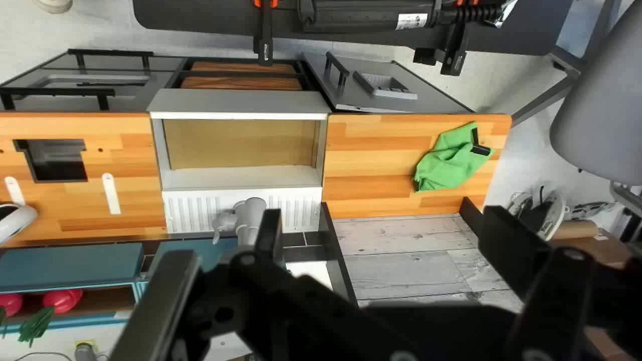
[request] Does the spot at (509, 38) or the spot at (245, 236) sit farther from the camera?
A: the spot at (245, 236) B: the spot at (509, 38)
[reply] A
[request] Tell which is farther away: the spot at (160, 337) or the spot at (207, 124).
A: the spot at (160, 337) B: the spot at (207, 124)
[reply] B
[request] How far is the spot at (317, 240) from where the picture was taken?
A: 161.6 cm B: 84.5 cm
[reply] B
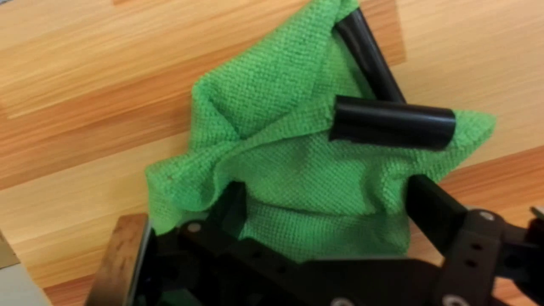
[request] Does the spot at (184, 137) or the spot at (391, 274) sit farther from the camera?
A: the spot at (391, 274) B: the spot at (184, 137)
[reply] B
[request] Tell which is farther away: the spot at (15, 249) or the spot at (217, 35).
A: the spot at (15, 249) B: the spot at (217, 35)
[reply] A
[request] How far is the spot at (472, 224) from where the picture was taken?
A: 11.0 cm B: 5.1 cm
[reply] A
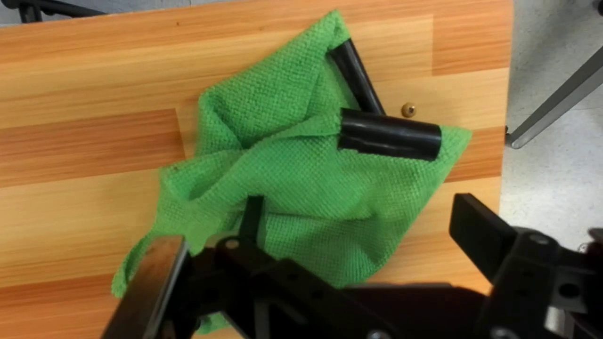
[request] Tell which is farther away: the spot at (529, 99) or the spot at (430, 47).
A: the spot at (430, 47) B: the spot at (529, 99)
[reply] B
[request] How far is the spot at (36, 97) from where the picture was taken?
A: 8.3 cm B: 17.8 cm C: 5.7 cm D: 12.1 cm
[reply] B
